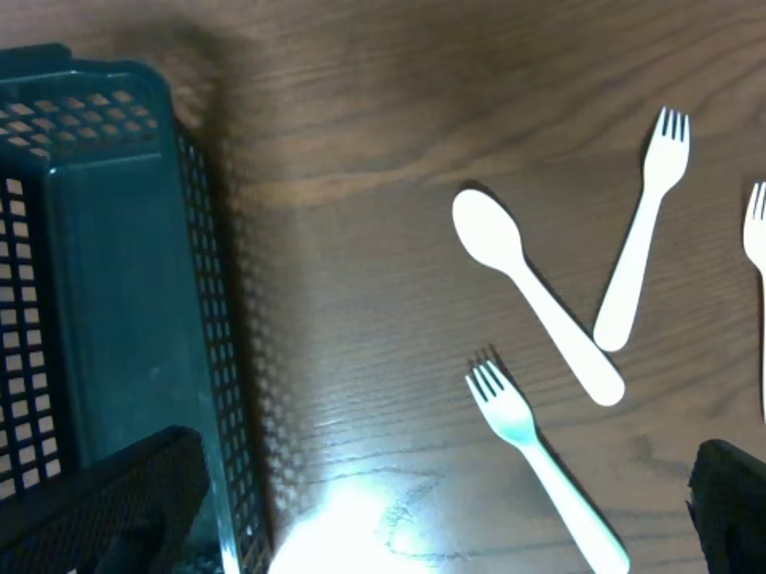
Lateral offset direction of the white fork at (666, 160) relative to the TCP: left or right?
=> Right.
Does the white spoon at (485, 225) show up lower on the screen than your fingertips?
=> No.
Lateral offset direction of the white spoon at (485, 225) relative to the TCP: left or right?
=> Right.
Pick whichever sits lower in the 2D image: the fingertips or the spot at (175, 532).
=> The spot at (175, 532).
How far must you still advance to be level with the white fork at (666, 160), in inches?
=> 10.1 in.
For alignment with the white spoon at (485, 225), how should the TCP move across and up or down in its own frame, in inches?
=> Right 1.0 in, down 1.1 in.
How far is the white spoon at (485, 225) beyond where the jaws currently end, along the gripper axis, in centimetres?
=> 23.1 cm.
